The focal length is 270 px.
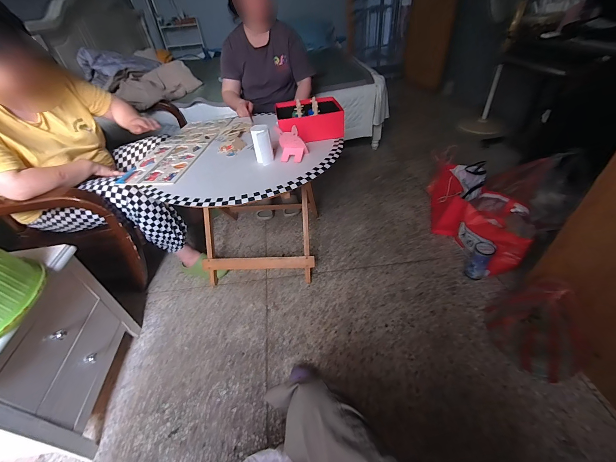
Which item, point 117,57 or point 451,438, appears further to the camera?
point 117,57

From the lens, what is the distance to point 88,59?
183.2 cm

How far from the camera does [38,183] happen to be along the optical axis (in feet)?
2.977

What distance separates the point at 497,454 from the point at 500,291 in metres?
0.590

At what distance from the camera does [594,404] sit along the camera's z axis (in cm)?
83.8

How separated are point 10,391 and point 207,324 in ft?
1.879

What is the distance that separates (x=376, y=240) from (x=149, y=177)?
1046 mm

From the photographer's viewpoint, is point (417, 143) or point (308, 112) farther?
point (417, 143)

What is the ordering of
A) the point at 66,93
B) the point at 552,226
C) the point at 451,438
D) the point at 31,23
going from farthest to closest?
the point at 31,23 → the point at 552,226 → the point at 66,93 → the point at 451,438

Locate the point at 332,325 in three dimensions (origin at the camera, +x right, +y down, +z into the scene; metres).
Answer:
(0.100, 0.379, 1.098)

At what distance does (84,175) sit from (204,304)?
0.679 metres

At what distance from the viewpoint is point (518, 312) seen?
89.5 cm

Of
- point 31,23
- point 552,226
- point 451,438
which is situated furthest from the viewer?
point 31,23

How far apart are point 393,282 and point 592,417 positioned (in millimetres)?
709

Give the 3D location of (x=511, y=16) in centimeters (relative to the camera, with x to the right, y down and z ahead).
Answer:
(142.9, -150.9, 191.4)

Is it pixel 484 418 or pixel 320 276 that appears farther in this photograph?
pixel 320 276

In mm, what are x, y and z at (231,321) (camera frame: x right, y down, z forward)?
(-320, 378, 1139)

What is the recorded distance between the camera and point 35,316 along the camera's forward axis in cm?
70.1

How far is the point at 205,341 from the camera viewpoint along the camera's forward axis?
3.542 feet

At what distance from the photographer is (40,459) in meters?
0.831

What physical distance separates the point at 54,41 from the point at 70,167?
1.386 meters

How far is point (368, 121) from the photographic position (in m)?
1.914

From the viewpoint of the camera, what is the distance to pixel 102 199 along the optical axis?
3.239ft
